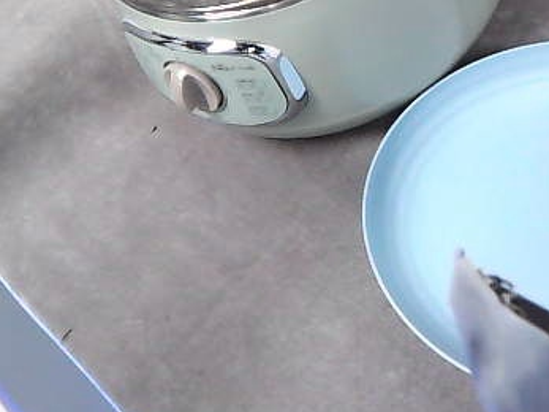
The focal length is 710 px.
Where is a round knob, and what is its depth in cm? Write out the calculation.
Position in the image: (195, 91)
Endpoints: (164, 75), (222, 104)
Span in pixels = sqrt((222 - 164)**2 + (104 - 75)**2) = 65 px
Real span ~ 3.8 cm
Distance = focal length * real span / span in pixels = 710 * 3.8 / 65 = 41.5 cm
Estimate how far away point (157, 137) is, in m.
0.519
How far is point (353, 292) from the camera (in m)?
0.399
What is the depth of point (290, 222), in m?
0.439
